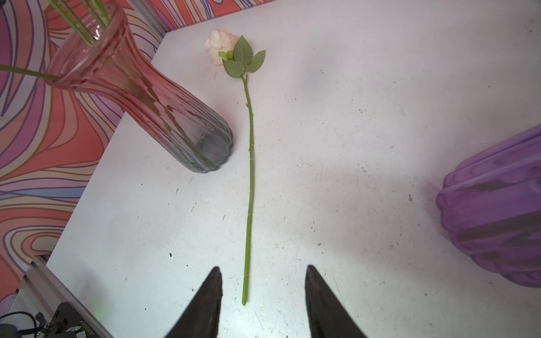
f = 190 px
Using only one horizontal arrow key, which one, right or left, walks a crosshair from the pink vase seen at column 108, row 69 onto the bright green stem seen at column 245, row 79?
Right.

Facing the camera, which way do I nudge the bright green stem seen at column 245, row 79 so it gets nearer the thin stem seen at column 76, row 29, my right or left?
Right.

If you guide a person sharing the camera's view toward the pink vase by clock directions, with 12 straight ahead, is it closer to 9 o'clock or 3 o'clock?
9 o'clock.

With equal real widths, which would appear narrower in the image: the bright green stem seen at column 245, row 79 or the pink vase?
The bright green stem.

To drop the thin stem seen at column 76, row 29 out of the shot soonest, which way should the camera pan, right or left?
Right.

